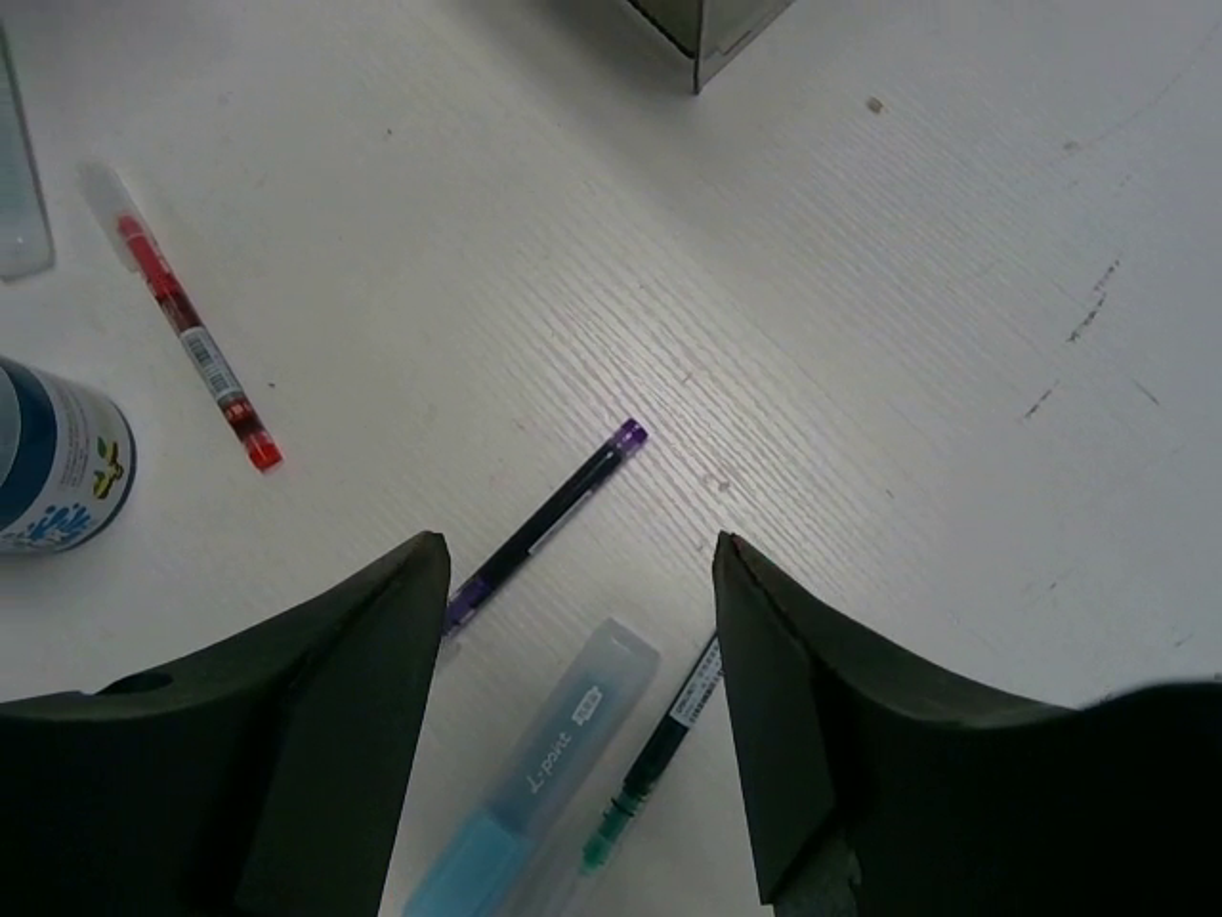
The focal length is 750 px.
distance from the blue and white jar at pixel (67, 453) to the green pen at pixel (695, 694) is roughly 0.220 meters
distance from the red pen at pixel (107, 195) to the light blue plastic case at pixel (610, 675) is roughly 0.268 meters
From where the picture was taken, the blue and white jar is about 0.240 meters away.
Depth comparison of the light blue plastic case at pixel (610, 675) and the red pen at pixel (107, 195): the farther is the red pen.
